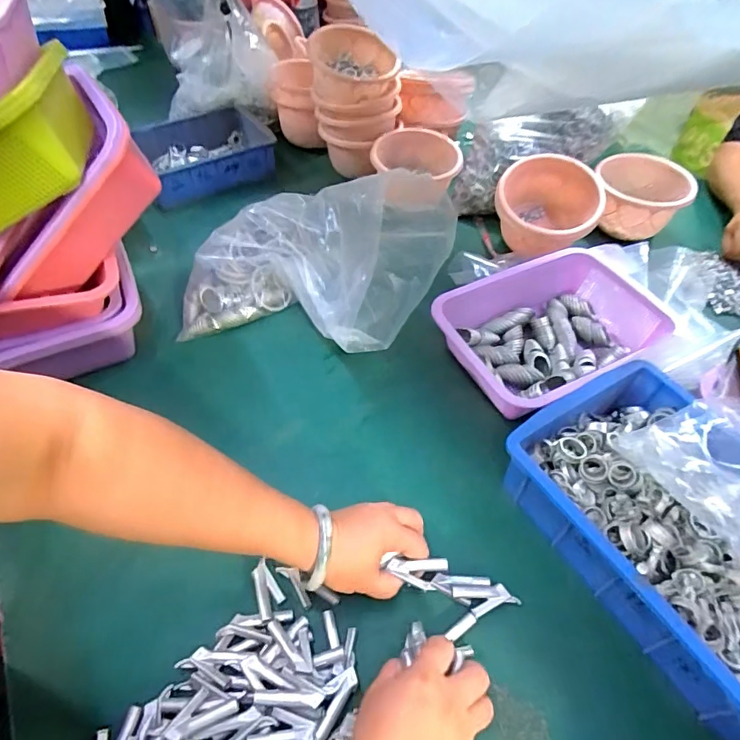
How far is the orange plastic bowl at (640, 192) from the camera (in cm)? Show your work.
Opposite edges: (604, 187), (698, 187)
True span ≈ 15.3 cm
Span in pixels = 698 − 604 = 94 px
Focal length ≈ 490 px
Depth = focal length × true span ÷ span in pixels = 490 × 15.3 ÷ 94 = 79.8 cm
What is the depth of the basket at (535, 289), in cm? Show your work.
Opposite edges: (462, 367), (633, 280)
True span ≈ 24.5 cm
Span in pixels = √((633 − 462)² + (367 − 280)²) = 192 px
Depth = focal length × true span ÷ span in pixels = 490 × 24.5 ÷ 192 = 62.5 cm
